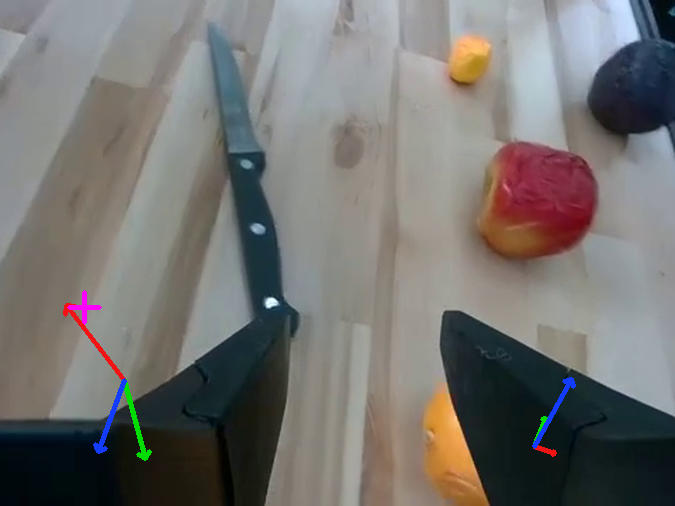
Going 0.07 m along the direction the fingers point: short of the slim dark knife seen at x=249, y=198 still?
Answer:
Yep.
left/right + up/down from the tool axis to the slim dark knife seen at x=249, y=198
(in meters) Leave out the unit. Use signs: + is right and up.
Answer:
(-0.050, 0.003)
